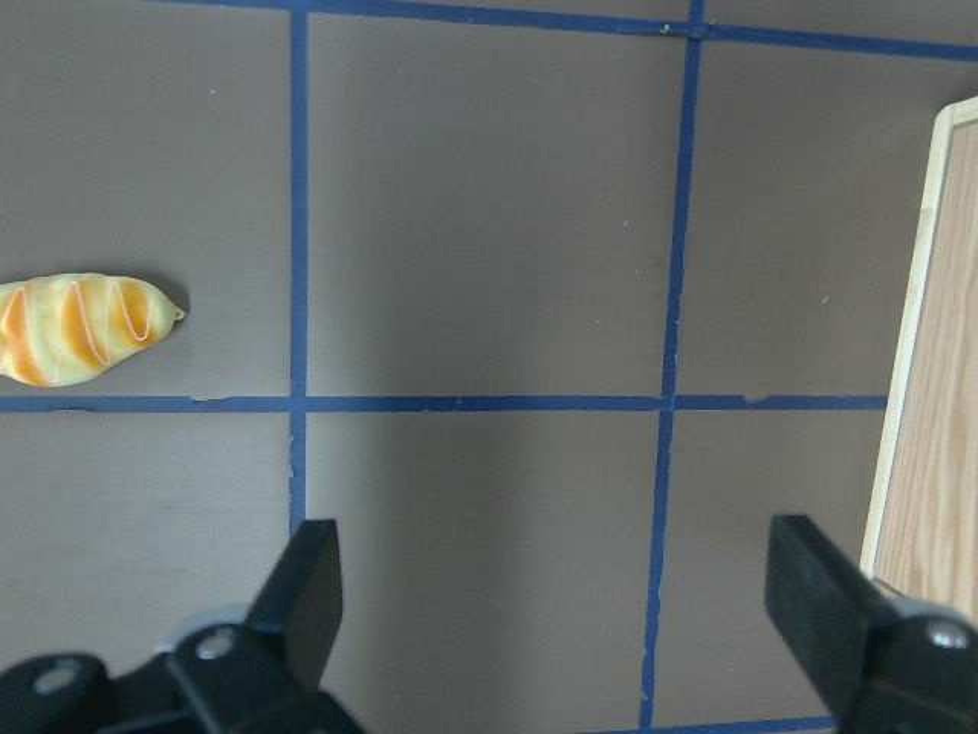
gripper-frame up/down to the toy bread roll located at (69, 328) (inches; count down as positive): -0.5
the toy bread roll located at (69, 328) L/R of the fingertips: left
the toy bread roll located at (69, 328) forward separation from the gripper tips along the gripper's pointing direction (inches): 8.8
